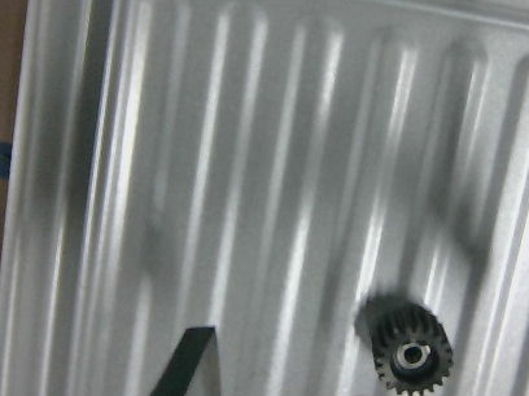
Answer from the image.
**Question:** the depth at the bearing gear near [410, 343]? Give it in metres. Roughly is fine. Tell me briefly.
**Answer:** The camera is separated from the bearing gear near [410, 343] by 0.16 meters.

